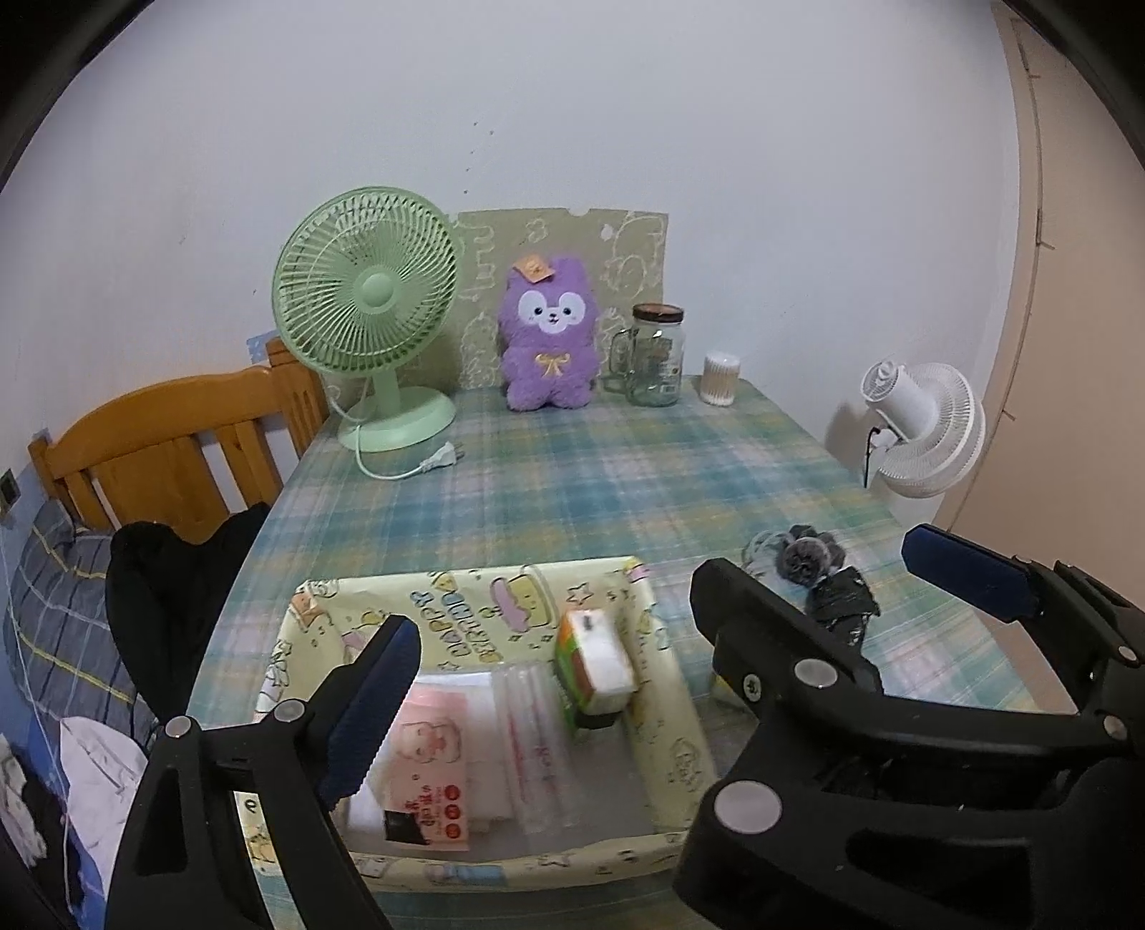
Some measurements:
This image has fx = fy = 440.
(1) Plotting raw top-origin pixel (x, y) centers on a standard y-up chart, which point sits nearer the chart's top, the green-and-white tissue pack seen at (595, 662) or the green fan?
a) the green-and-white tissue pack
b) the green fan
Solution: a
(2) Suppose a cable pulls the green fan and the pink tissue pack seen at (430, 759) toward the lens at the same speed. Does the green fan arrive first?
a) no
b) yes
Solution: a
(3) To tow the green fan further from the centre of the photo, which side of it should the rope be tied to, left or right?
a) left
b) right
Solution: a
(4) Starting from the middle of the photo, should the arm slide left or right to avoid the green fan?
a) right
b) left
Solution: a
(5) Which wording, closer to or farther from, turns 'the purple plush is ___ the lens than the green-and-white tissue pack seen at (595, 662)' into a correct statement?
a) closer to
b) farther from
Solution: b
